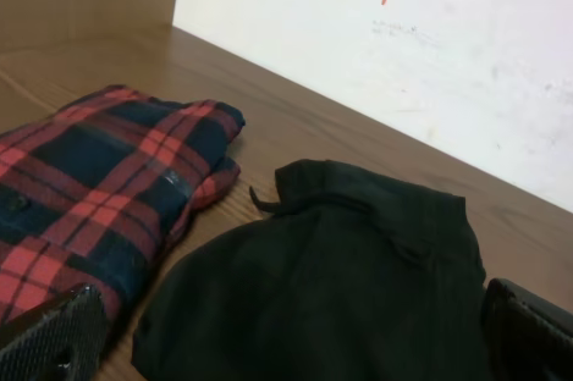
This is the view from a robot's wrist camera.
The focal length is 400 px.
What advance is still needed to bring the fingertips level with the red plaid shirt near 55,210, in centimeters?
Approx. 13.0 cm
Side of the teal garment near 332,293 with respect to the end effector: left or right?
Right
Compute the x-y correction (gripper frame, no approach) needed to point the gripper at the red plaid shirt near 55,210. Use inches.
Left by 5.4 in; down by 2.3 in
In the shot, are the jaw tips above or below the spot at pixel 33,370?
Above
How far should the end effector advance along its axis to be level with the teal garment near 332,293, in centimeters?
Approx. 11.8 cm
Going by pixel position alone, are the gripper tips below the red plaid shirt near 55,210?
Yes
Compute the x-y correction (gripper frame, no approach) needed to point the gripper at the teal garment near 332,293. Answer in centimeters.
Right by 3.1 cm; down by 11.3 cm
